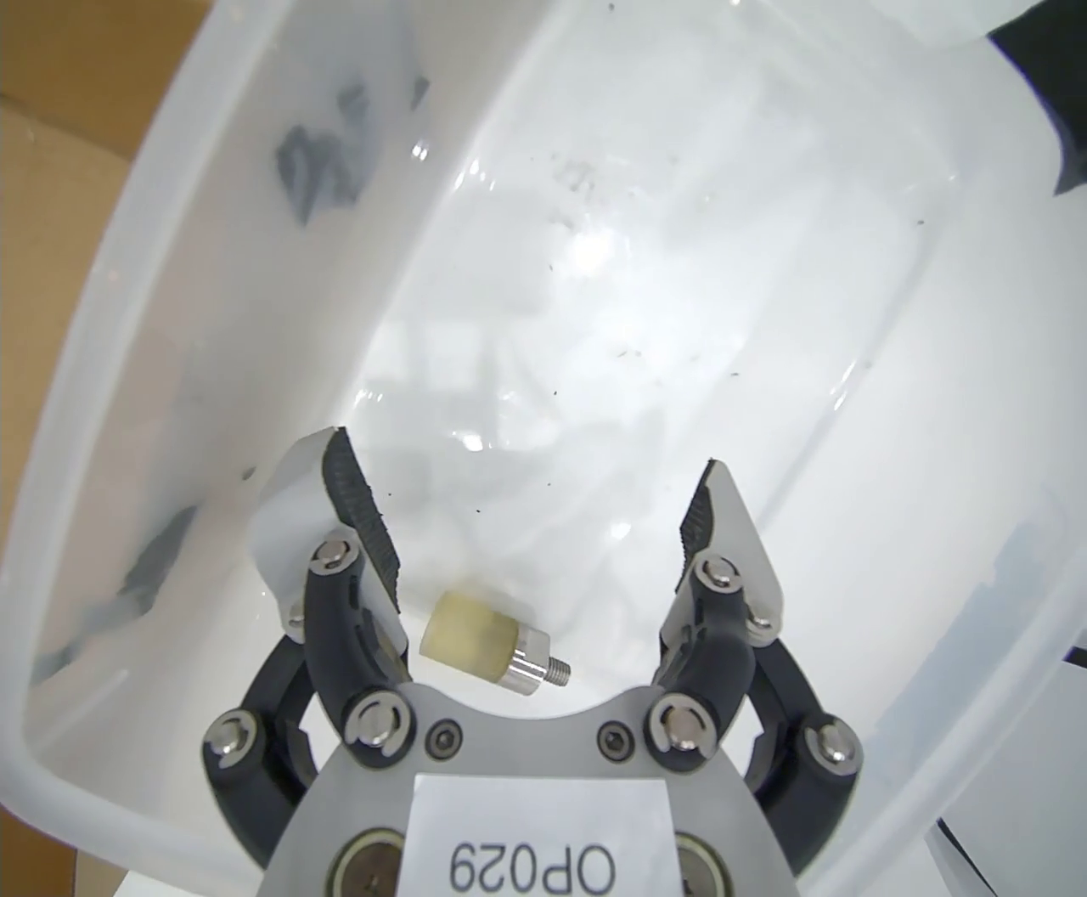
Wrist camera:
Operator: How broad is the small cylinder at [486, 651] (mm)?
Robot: approx. 26 mm
